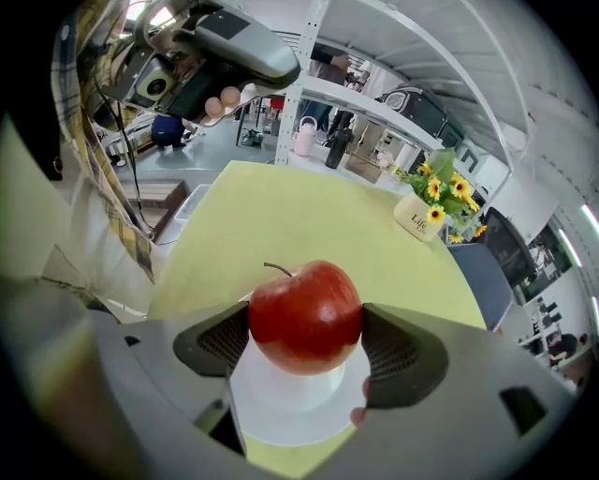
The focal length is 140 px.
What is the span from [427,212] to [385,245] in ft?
0.45

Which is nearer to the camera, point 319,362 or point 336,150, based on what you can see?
point 319,362

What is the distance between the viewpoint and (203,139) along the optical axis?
1.68m

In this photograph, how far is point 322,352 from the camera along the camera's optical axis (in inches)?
2.41

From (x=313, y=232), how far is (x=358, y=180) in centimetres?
64.2

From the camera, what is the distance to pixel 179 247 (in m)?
0.15

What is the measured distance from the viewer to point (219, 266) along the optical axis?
0.495ft

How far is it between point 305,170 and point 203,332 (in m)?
0.40

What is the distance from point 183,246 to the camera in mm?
152

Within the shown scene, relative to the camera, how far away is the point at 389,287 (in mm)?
186

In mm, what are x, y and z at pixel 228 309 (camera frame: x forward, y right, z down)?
(68, -41, 41)

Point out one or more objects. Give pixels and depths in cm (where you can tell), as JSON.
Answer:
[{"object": "apple", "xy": [305, 314], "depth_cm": 6.2}, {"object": "white plate", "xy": [289, 412]}]

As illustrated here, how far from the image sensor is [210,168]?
48.27 inches

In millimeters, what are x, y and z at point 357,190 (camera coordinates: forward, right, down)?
(361, 149, -123)

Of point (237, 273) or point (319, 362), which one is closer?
point (319, 362)

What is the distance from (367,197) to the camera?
1.150 ft

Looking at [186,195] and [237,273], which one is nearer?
[237,273]

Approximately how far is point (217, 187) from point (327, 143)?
148.3 cm
